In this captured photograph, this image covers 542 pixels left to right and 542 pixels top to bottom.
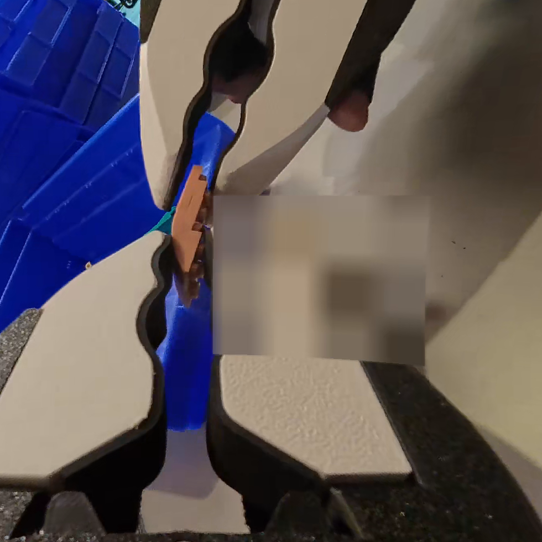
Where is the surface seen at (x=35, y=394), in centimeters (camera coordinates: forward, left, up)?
(6.9, 4.1, -2.1)

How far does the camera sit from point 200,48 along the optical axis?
0.147 meters

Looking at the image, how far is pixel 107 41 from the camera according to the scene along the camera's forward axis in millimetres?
451

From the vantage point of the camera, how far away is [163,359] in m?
0.226

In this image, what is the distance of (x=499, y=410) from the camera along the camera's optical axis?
0.562 feet

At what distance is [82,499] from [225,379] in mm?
30

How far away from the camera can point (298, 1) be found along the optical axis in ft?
0.489

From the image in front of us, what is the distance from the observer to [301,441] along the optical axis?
0.070 m

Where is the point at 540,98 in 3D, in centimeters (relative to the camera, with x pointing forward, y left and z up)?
(21.7, -11.0, 7.5)

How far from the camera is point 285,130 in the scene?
0.149 m

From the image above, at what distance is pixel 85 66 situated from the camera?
0.409m

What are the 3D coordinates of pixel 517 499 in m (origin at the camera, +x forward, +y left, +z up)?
(0.068, -0.032, -0.031)

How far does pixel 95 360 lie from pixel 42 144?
1.269 ft

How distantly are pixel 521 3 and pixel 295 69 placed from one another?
16.5 cm

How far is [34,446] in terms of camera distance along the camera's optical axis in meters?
0.061
